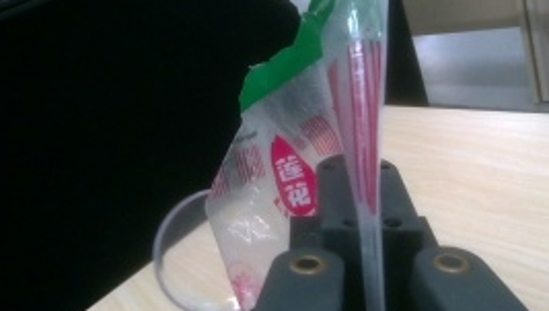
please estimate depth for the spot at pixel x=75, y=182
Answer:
4.0 feet
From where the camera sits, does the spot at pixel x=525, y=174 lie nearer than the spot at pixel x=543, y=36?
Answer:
yep
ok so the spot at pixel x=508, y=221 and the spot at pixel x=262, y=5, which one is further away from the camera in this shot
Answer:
the spot at pixel x=262, y=5
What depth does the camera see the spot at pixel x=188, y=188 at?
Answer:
4.5 feet
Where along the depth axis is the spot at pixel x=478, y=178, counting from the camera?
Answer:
1.5 feet
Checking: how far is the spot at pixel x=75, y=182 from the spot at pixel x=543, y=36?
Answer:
5.3 feet
